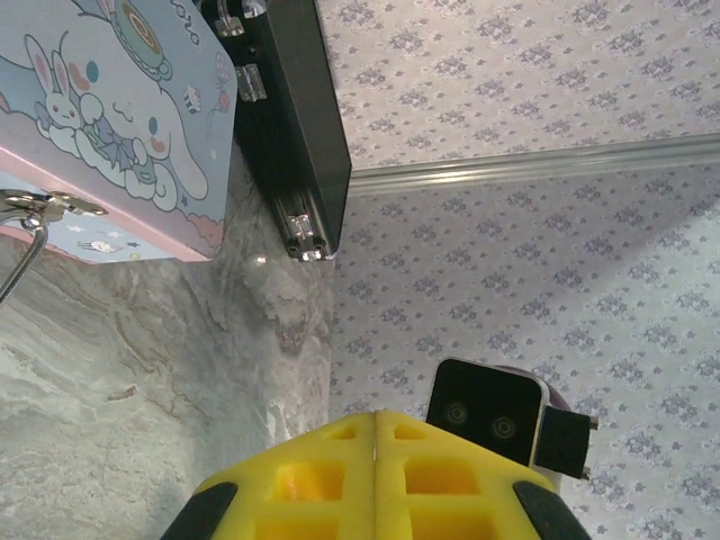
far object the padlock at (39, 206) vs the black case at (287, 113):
The black case.
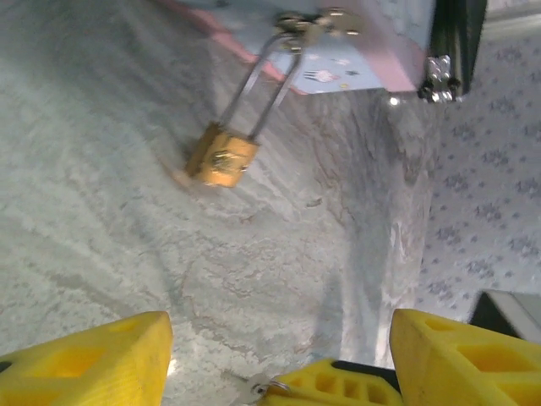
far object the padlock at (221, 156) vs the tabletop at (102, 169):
The padlock.
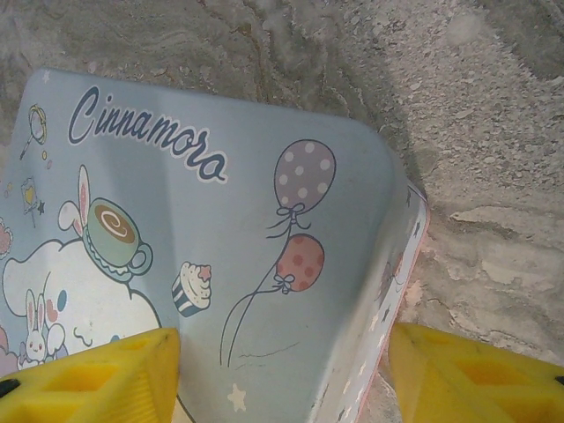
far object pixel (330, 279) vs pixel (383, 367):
Pixel (383, 367).
